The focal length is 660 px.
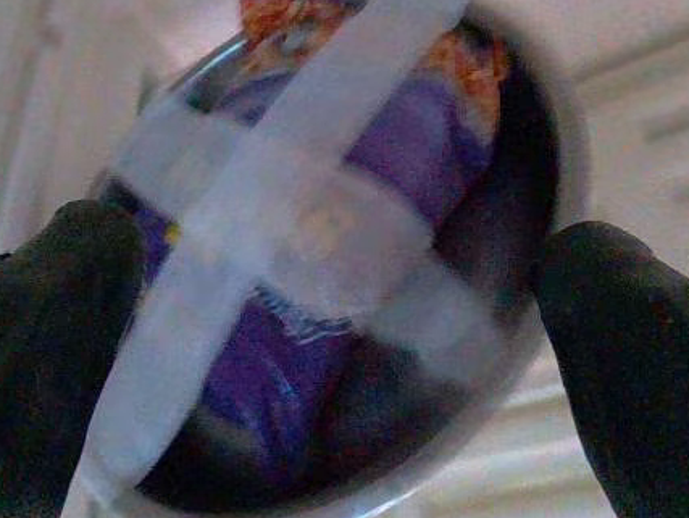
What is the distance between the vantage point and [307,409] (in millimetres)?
134

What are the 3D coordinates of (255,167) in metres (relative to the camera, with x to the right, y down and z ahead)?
(-0.021, -0.021, 0.150)

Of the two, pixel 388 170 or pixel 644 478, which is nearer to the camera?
pixel 644 478

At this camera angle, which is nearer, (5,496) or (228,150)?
(5,496)

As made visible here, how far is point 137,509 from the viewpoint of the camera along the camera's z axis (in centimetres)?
13.7

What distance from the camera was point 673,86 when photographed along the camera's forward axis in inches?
11.48

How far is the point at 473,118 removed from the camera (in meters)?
0.146

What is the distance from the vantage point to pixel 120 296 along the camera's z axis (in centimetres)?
9.0

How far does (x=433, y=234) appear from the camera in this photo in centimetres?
13.8

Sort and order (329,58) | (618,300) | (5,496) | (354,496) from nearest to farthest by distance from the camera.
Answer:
(5,496) < (618,300) < (354,496) < (329,58)

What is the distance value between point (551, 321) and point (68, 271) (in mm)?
68

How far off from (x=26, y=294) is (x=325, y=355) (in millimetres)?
74

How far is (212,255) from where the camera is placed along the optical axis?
0.146 metres

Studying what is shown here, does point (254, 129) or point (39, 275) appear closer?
point (39, 275)

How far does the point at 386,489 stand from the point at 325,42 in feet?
0.364

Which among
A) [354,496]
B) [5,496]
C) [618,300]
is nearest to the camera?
[5,496]

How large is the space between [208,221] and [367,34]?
63mm

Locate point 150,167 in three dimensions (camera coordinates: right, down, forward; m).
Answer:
(-0.055, -0.026, 0.179)

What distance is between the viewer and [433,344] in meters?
0.130

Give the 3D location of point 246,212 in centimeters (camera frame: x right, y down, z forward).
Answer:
(-2.2, -1.1, 14.6)

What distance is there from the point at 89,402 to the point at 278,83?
0.108m

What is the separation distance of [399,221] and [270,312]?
0.033 m

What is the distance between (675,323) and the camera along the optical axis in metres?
0.074
